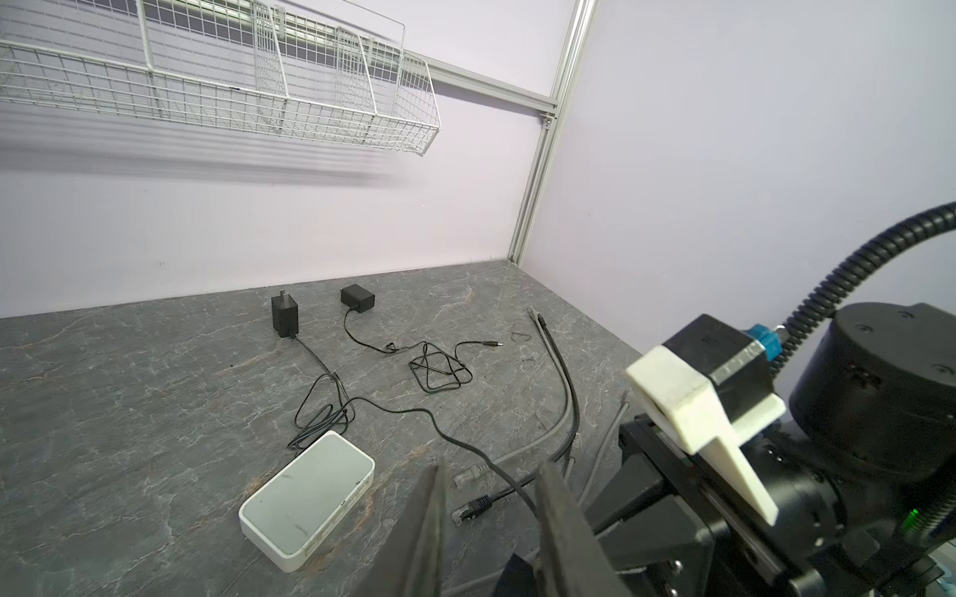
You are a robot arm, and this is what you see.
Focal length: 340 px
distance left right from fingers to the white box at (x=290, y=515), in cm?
Left 17.0 cm
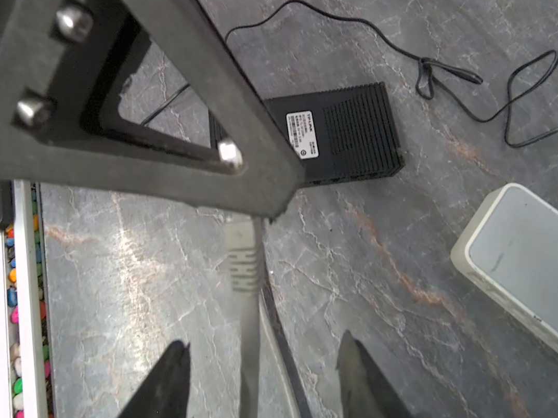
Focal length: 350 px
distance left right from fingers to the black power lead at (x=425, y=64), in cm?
Right 14.6 cm
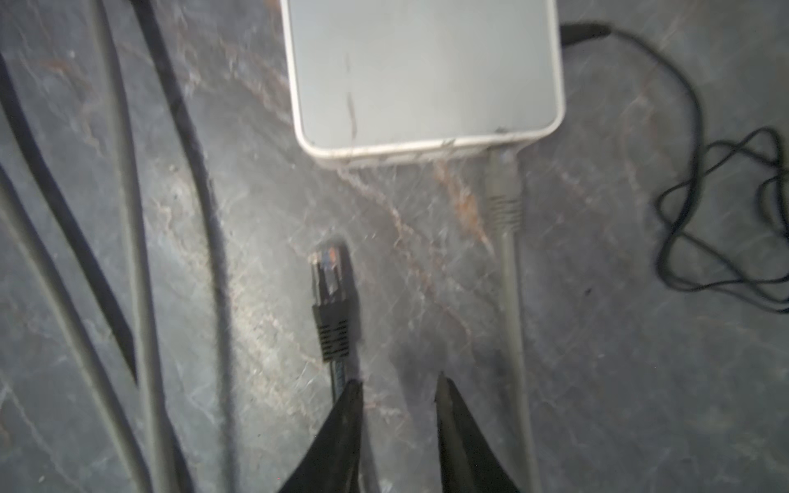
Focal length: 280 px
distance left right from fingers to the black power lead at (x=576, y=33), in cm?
Right 7.6 cm
